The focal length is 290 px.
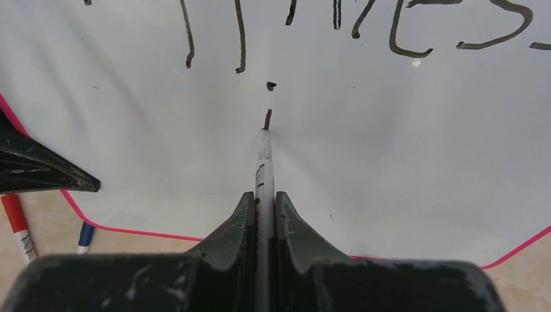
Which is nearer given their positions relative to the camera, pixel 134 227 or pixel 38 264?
pixel 38 264

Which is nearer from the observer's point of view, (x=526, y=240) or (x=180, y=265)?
(x=180, y=265)

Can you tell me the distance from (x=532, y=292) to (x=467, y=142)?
0.27m

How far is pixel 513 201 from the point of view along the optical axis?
221 mm

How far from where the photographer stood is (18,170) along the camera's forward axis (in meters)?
0.21

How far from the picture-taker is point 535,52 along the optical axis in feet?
0.46

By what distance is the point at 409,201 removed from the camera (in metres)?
0.23

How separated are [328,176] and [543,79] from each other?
5.24 inches

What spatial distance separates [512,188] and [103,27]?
0.28m

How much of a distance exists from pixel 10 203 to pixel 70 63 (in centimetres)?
23.7

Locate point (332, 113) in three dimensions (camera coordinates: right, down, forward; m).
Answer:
(0.034, -0.026, 0.174)

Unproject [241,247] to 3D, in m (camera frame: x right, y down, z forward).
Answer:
(-0.009, 0.024, 0.075)

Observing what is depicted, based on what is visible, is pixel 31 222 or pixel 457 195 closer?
pixel 457 195

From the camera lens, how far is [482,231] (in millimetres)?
250

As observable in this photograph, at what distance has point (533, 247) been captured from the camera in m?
0.33

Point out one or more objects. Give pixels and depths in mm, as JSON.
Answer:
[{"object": "black marker", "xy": [264, 169], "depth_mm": 154}, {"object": "whiteboard", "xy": [407, 142], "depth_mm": 186}, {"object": "lettering", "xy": [395, 29], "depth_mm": 137}]

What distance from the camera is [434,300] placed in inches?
1.20

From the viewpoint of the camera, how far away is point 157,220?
0.27 metres
